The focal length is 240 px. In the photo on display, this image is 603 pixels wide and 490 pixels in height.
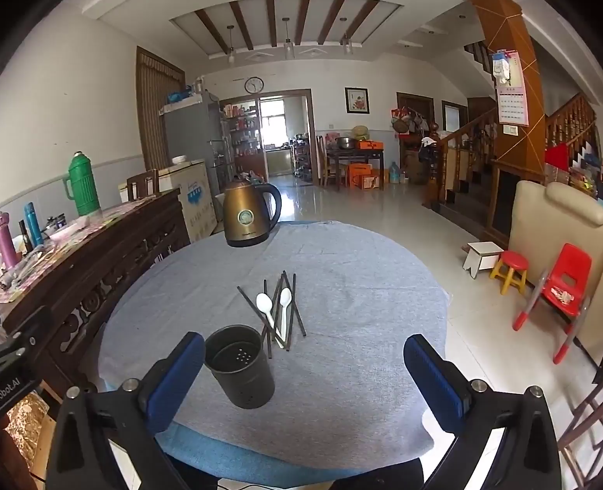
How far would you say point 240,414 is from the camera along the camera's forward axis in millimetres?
265

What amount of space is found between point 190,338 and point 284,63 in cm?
520.2

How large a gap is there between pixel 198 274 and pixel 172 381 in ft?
2.040

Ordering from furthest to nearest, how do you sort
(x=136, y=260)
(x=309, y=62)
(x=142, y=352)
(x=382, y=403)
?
(x=309, y=62)
(x=136, y=260)
(x=142, y=352)
(x=382, y=403)

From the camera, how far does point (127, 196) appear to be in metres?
1.587

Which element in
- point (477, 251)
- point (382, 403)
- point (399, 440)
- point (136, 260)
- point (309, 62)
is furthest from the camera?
point (309, 62)

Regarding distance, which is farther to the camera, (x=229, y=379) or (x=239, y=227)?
(x=239, y=227)

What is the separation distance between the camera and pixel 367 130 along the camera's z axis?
4.281 metres

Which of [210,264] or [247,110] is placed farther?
[247,110]

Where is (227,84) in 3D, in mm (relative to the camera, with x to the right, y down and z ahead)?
(-1471, -3270, 3852)

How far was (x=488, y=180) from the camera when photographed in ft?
8.100

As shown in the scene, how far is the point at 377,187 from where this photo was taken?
14.050ft

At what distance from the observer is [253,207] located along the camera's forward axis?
767mm

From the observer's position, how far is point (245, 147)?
4.490 m

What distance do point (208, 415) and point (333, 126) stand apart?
5.002 meters

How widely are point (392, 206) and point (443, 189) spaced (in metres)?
0.784

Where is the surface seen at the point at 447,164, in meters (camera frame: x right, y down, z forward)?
(1.964, -1.124, 2.674)

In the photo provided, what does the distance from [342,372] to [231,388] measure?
0.557 ft

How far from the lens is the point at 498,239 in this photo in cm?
165.2

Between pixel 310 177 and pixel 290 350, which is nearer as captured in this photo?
pixel 290 350

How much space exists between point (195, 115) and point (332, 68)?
10.005ft

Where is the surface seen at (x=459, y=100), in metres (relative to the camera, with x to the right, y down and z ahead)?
(3.846, -3.661, 4.123)

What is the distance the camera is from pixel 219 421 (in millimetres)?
249
